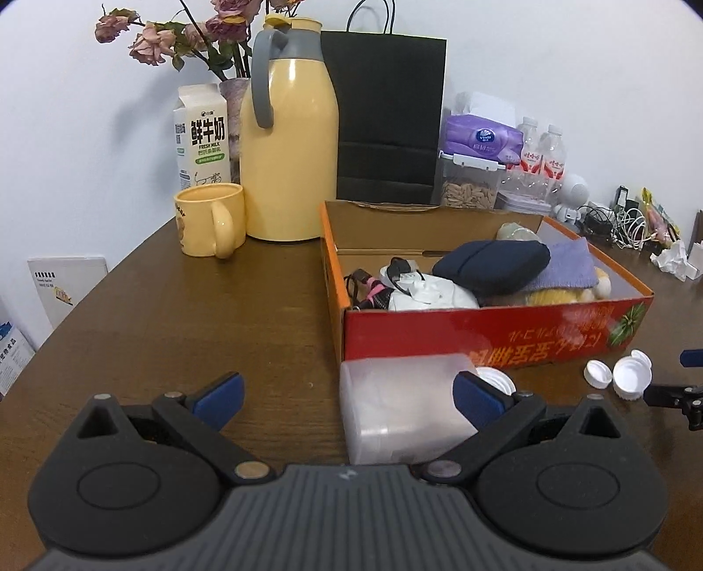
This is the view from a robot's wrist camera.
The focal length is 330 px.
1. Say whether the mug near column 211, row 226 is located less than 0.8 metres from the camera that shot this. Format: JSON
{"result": true}
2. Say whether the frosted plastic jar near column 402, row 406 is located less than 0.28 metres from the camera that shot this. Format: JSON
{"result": true}
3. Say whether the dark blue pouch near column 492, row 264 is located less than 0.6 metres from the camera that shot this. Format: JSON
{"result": true}
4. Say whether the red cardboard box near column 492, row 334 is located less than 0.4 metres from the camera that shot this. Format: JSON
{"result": true}
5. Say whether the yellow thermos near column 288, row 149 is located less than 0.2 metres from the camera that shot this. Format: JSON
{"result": false}
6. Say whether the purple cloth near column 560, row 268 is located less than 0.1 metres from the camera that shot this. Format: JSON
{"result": false}
